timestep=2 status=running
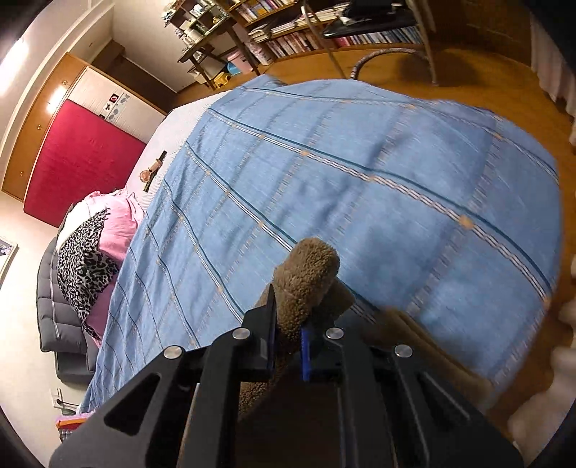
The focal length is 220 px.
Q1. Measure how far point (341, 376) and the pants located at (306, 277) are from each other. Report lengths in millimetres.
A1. 49

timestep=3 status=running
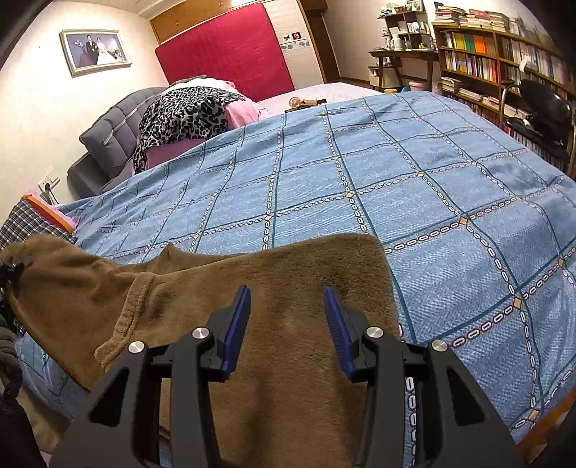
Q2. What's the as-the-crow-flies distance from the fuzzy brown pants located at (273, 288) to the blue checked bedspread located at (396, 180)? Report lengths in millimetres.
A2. 264

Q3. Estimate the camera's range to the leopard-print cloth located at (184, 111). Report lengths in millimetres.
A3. 915

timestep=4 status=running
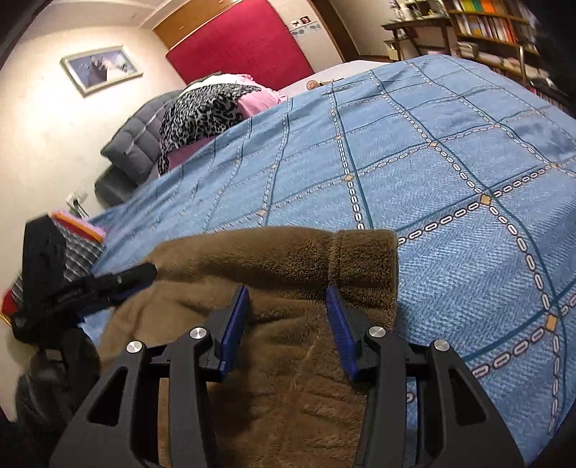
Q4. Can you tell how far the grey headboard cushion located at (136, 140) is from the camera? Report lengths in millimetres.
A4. 1268

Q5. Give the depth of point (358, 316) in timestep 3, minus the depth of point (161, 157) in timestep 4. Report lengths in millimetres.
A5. -1176

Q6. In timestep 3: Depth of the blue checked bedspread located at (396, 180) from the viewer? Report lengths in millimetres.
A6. 314

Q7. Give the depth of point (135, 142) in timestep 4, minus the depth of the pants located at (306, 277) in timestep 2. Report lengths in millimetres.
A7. 1150

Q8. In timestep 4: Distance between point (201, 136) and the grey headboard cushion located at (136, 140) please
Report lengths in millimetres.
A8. 767

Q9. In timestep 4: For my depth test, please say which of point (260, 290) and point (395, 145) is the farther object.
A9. point (395, 145)

